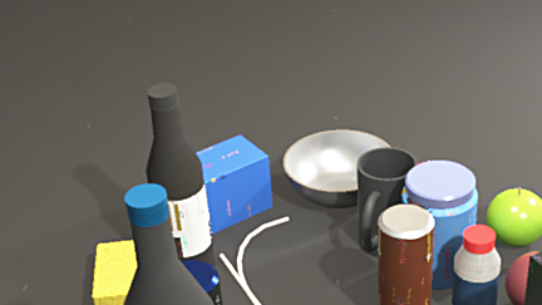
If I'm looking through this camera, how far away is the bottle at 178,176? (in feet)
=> 3.2 feet.
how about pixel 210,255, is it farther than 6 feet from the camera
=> No.
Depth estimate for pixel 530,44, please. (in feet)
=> 4.9 feet.
